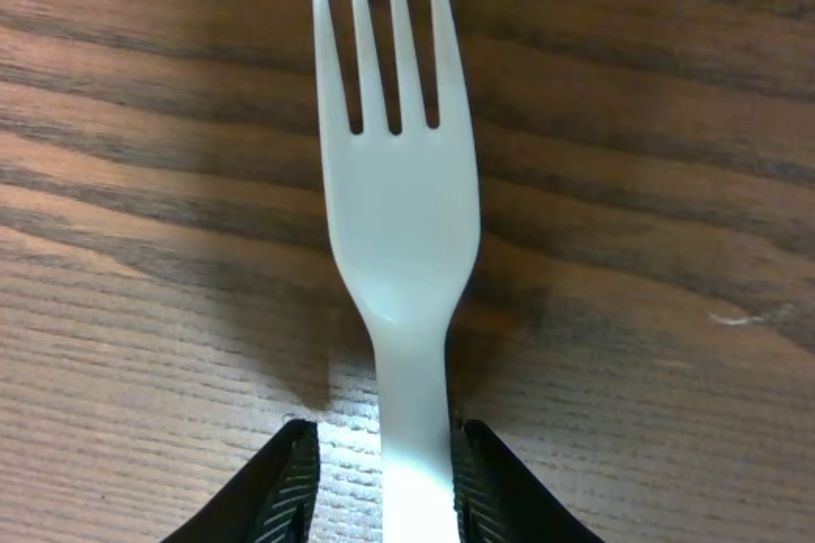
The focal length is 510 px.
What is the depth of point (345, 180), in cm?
8.6
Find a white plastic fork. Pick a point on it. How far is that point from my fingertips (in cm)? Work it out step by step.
Where the fingertips would meet: at (373, 447), depth ≈ 9.5 cm
White plastic fork: at (400, 180), depth ≈ 8.6 cm
Ahead = object depth − fingertip depth = 8.6 − 9.5 = -0.9 cm
Right of the fingertips ≈ 0.5 cm
Down from the fingertips ≈ -4.8 cm
Distance = √(ahead² + right² + down²) = √((-0.9)² + 0.5² + (-4.8)²) = 4.9 cm
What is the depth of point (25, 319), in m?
0.106
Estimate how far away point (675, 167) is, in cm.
8.5
